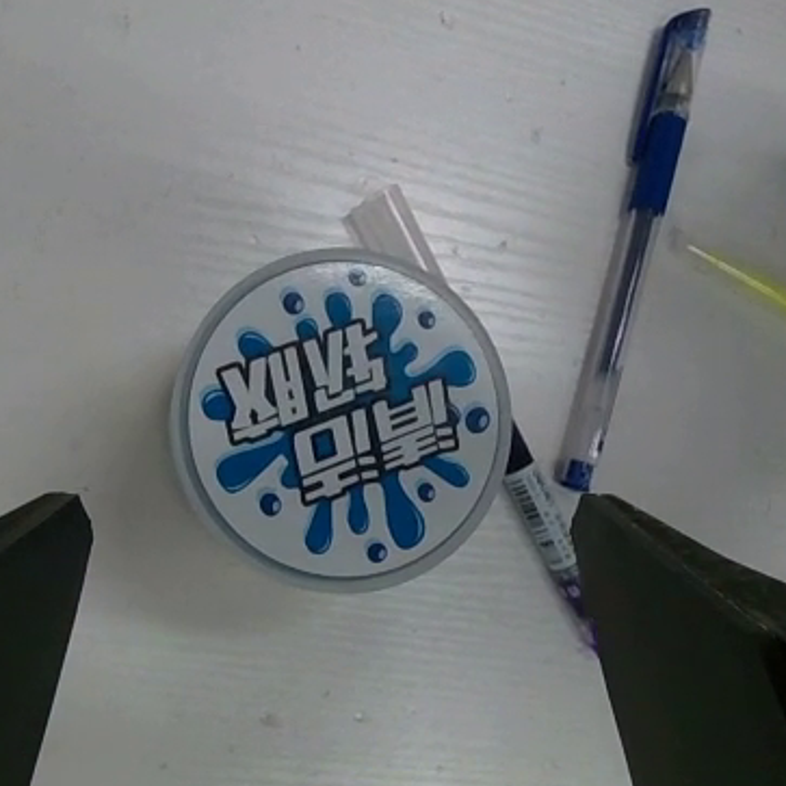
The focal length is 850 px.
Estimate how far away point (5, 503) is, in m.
0.20
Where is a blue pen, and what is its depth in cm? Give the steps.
Location: (655, 148)
Opposite edges: (571, 487), (690, 12)
Span in pixels = sqrt((690 - 571)^2 + (487 - 12)^2) = 490 px
Physical span ≈ 14.5 cm
Distance from the camera = focal length * physical span / span in pixels = 850 * 14.5 / 490 = 25.2 cm
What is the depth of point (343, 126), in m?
0.23
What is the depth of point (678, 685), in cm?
10.2
